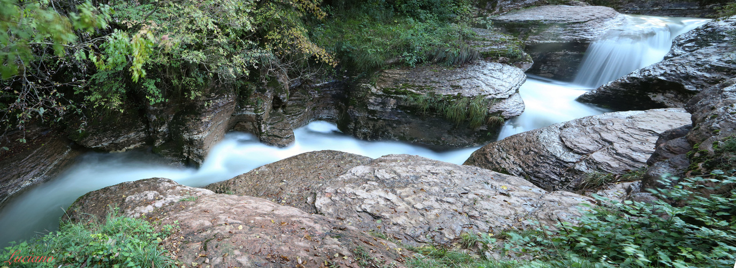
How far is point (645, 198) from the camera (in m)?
2.89
